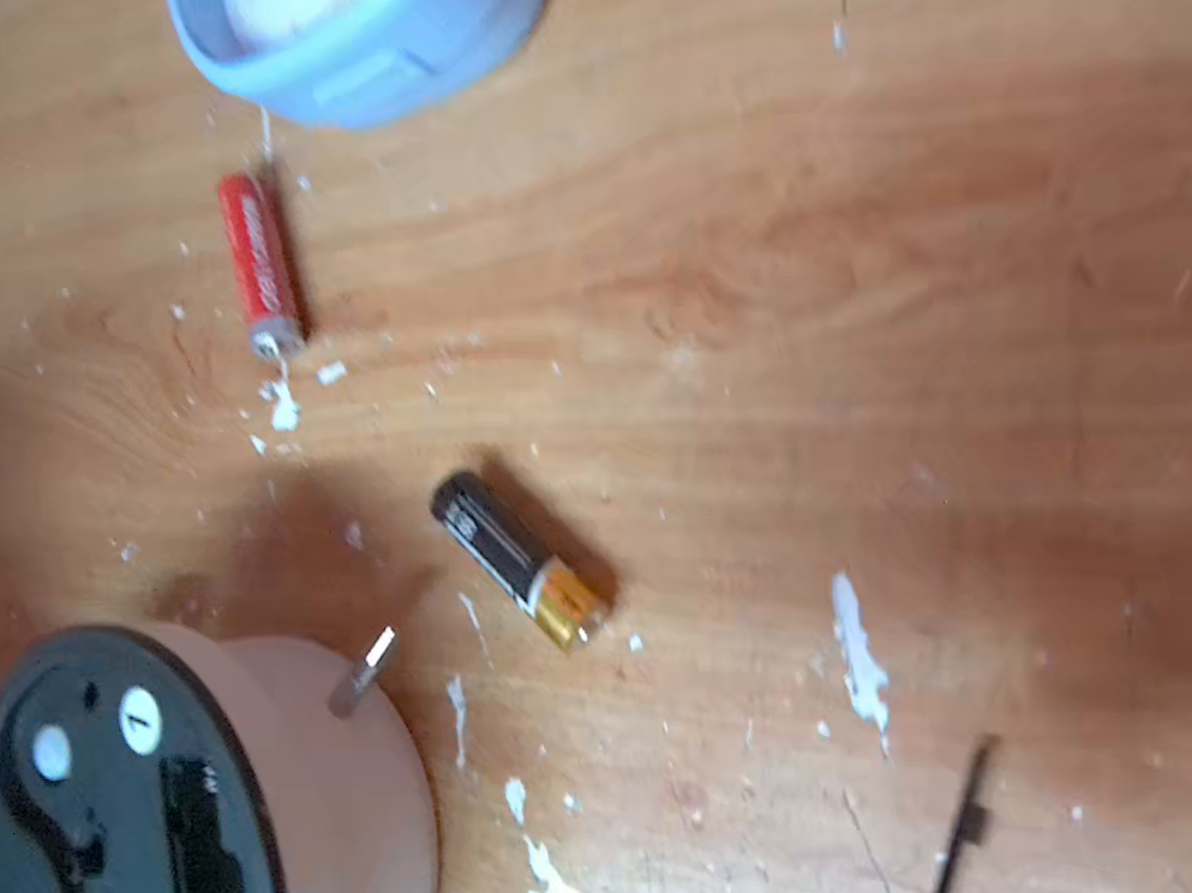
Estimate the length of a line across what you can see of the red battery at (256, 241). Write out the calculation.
Physical size ≈ 5.0 cm
Endpoints: (242, 173), (281, 359)
Size in pixels = sqrt((281 - 242)^2 + (359 - 173)^2) = 190 px
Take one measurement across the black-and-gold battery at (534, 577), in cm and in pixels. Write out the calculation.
Physical size ≈ 5.0 cm
Endpoints: (441, 484), (591, 634)
Size in pixels = sqrt((591 - 441)^2 + (634 - 484)^2) = 212 px
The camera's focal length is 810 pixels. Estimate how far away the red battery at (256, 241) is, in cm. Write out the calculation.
Distance from the camera = focal length * physical size / size in pixels = 810 * 5.0 / 190 = 21.3 cm
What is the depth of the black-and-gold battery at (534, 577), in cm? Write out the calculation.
Distance from the camera = focal length * physical size / size in pixels = 810 * 5.0 / 212 = 19.1 cm
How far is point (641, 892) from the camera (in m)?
0.18
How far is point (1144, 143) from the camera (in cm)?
13.9
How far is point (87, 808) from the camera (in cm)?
18.3
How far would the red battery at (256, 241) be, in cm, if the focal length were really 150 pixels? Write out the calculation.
Distance from the camera = focal length * physical size / size in pixels = 150 * 5.0 / 190 = 3.9 cm
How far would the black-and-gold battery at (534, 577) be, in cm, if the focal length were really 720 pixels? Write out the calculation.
Distance from the camera = focal length * physical size / size in pixels = 720 * 5.0 / 212 = 17.0 cm
